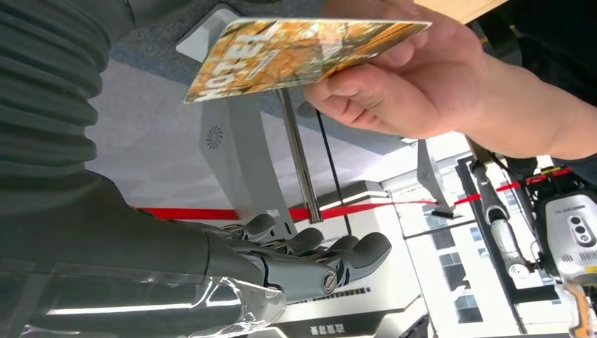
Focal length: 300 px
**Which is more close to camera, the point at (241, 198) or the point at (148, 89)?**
The point at (241, 198).

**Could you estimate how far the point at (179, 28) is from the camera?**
1.32 m.

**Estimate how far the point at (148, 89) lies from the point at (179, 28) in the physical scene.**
0.49 m.

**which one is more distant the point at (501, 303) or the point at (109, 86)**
The point at (501, 303).

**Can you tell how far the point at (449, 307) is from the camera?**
5.32 m.

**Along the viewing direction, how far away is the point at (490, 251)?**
5.03 m.

